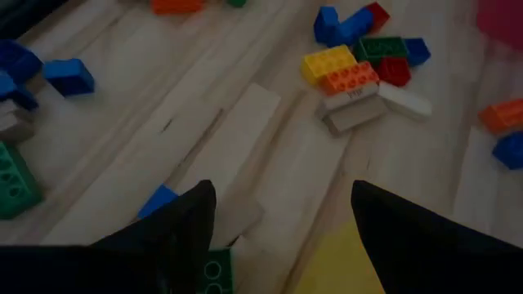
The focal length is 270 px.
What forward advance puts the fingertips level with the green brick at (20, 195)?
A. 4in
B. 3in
A
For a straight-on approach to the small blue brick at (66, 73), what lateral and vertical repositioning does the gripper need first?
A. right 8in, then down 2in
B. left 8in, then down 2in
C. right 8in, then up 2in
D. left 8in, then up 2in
D
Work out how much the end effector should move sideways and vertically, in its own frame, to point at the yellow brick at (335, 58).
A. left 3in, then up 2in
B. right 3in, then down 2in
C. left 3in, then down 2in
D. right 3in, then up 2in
D
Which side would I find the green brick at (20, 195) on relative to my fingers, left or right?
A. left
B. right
A
